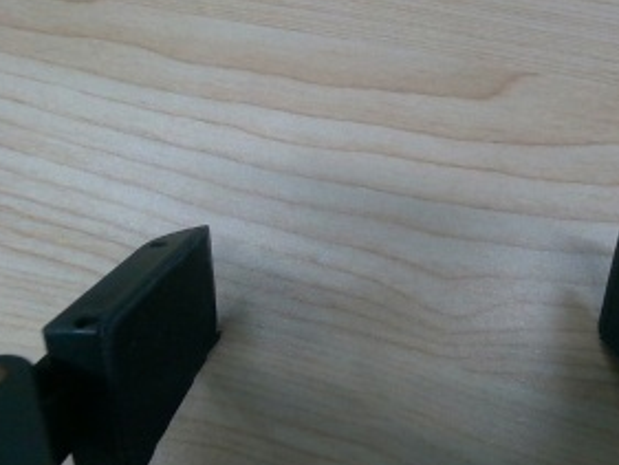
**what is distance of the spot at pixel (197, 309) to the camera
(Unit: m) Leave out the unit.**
0.083

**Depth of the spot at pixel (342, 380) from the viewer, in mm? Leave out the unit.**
96

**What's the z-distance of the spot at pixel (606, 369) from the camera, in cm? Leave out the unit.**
9.0

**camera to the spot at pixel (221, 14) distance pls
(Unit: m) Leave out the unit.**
0.151

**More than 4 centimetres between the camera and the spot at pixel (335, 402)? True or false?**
True

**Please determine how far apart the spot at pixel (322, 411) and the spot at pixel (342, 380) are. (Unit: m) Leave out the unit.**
0.007

